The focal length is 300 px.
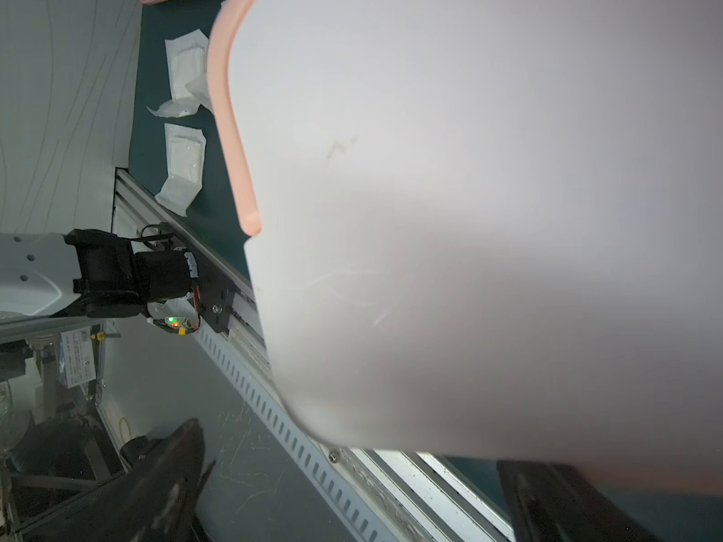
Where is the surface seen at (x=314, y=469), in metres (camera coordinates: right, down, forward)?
(-0.050, 0.192, 0.317)

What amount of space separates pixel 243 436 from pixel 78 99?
1.822ft

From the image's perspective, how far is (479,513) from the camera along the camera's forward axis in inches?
9.03

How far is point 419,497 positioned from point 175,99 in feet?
1.740

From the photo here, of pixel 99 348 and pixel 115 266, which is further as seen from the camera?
pixel 99 348

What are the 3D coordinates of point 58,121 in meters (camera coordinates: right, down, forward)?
(-0.489, -0.224, 0.455)

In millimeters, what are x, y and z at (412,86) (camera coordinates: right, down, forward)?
(11, -38, 68)

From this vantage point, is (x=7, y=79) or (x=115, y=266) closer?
(x=115, y=266)

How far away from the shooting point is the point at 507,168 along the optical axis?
0.211 feet

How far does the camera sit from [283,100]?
0.075 meters

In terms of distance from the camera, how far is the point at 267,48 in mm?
76

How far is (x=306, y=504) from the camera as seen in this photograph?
32.8cm

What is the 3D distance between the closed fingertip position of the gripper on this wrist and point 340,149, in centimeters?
8.0

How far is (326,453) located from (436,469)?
11.5cm

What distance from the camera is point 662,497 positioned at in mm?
179

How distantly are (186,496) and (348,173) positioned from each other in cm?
10.1

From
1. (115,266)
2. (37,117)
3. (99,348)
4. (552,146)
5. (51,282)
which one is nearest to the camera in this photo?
(552,146)

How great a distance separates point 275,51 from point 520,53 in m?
0.057

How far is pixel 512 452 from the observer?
0.083m

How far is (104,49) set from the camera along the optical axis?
45.3 centimetres

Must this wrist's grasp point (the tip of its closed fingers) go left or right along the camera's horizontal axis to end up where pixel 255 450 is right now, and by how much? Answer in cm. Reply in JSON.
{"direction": "left", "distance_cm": 12.5}

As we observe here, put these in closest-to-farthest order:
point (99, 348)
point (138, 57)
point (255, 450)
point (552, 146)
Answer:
1. point (552, 146)
2. point (255, 450)
3. point (138, 57)
4. point (99, 348)

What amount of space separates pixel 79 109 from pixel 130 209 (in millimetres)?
161

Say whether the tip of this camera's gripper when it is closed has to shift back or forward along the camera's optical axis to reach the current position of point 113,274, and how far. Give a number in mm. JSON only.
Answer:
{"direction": "forward", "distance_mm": 210}

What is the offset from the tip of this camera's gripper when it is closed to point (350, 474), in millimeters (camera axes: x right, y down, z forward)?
(-5, 131, 195)

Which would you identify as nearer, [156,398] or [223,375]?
[223,375]

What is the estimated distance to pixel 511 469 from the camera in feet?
0.288
